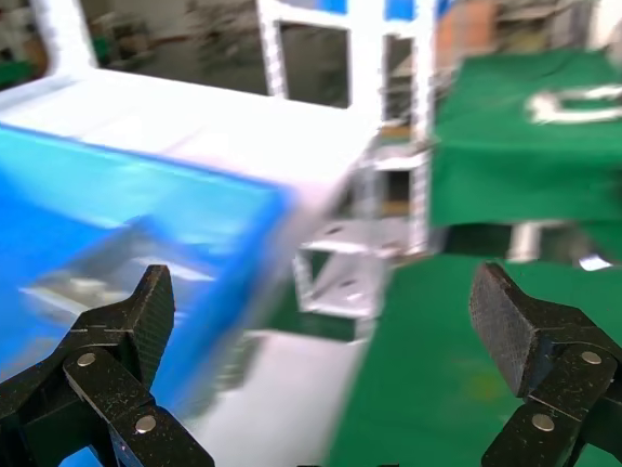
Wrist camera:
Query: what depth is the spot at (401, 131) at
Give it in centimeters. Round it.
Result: Approximately 168 centimeters.
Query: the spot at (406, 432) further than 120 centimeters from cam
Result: no
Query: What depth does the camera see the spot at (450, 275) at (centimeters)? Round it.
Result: Its depth is about 79 centimeters.
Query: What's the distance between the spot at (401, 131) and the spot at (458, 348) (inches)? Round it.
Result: About 46 inches apart.
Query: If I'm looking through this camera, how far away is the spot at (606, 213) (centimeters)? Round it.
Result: Looks like 134 centimeters.
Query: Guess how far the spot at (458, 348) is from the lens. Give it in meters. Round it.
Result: I'd say 0.65 meters.
